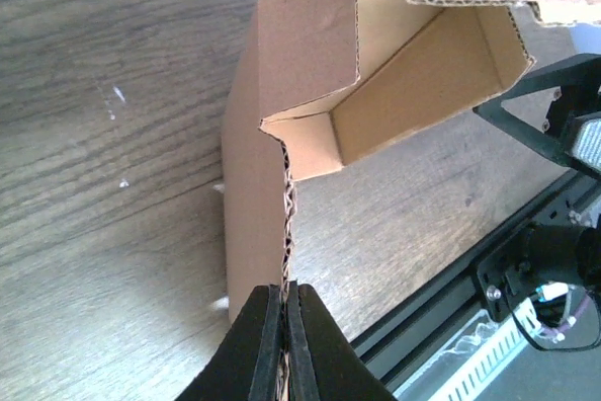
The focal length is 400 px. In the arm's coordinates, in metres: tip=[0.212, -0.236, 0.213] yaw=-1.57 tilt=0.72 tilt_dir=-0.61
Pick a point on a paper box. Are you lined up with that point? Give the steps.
Paper box: at (383, 32)
Where the gripper would land if it went straight down: (150, 249)
Error right in the picture: about 0.081 m
Error up in the picture: about 0.110 m
Picture right, in the arm's axes = (cos(yaw), sin(yaw)) = (cos(-1.57), sin(-1.57)) = (0.001, -1.000)
Picture up, in the arm's axes = (-sin(yaw), cos(yaw)) = (1.000, 0.001)
Move = error right * picture right + error up * picture up = 0.081 * (0.001, -1.000) + 0.110 * (1.000, 0.001) = (0.110, -0.081) m
Goal = tip + move = (0.212, -0.236) + (0.110, -0.081) = (0.322, -0.317) m
Length of the move = sqrt(0.110^2 + (-0.081)^2) = 0.137 m
Lined up (within 0.02 m)? 0.137 >= 0.02, so no
